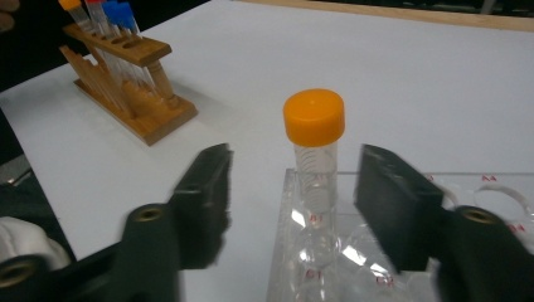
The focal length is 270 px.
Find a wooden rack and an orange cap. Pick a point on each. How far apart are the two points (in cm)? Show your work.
Wooden rack: pixel (144, 103), depth ≈ 33.5 cm
Orange cap: pixel (314, 111), depth ≈ 8.9 cm
Offset in the image plane ≈ 17.2 cm
Depth offset = 33.5 - 8.9 = 24.6 cm
Straight-line distance = sqrt(offset in the image plane^2 + depth offset^2) = sqrt(17.2^2 + 24.6^2) = 30.0 cm
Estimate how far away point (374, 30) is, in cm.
40.3
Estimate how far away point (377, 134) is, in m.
0.249
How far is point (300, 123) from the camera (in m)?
0.087
